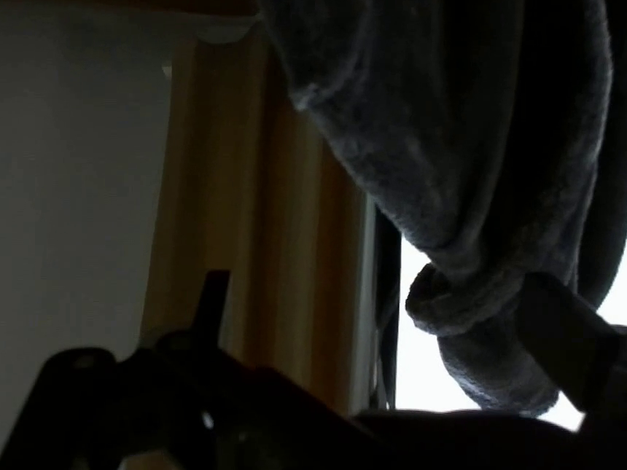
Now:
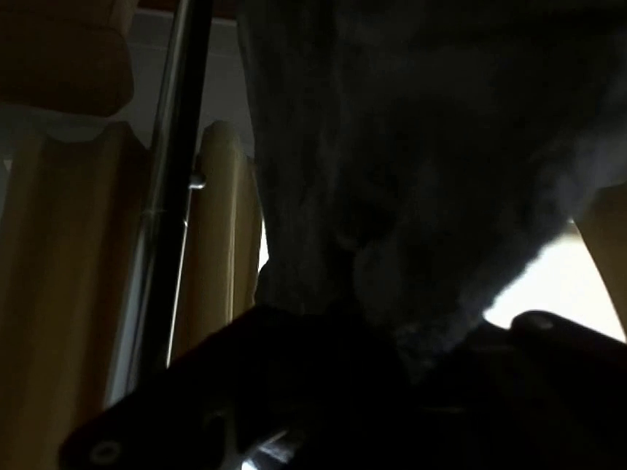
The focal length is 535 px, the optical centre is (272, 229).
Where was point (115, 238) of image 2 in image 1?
[269, 139]
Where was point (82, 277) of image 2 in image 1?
[243, 178]
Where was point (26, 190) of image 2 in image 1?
[185, 96]
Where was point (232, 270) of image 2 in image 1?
hidden
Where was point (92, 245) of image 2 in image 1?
[249, 147]
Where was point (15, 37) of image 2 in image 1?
out of view
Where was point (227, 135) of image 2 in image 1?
hidden
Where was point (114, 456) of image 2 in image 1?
on the gripper
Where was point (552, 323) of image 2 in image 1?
on the gripper
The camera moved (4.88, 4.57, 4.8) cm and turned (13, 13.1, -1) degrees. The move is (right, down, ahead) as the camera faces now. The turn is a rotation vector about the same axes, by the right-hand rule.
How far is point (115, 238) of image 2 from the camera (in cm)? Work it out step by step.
In image 1: (269, 139)
Lens distortion: small
Without the rotation = (269, 139) rotated by (-13, -13.1, 1) degrees = (145, 260)
Shift in x = 145 - 115 = 30 px
Pixels from centre = 145 - 272 = -127 px
Depth = (focal length × move right - pixels from centre × move ahead) / shift = (535 × 4.88 - (-127) × 4.8) / 30 = (2610.8 - (-609.6)) / 30 = 3220.4 / 30 = 107.3 cm
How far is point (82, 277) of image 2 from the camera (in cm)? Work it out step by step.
In image 1: (243, 178)
Lens distortion: small
Without the rotation = (243, 178) rotated by (-13, -13.1, 1) degrees = (115, 299)
Shift in x = 115 - 82 = 33 px
Pixels from centre = 115 - 272 = -157 px
Depth = (focal length × move right - pixels from centre × move ahead) / shift = (535 × 4.88 - (-157) × 4.8) / 33 = (2610.8 - (-753.6)) / 33 = 3364.4 / 33 = 102.0 cm
